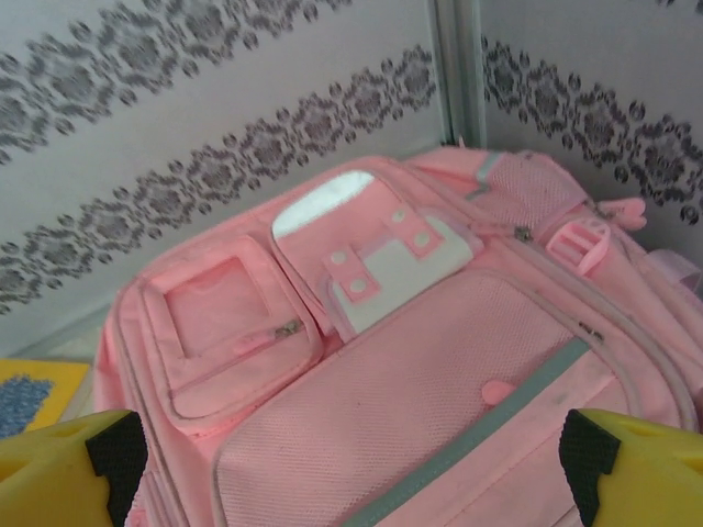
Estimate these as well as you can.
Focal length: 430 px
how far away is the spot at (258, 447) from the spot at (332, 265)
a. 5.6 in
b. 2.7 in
a. 5.6 in
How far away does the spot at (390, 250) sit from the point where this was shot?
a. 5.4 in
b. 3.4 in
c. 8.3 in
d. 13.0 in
d. 13.0 in
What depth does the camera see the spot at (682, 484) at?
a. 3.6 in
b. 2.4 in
b. 2.4 in
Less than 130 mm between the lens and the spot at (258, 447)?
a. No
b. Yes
a. No
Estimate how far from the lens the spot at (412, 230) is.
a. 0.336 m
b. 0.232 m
a. 0.336 m
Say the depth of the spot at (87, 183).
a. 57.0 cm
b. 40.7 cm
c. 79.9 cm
b. 40.7 cm
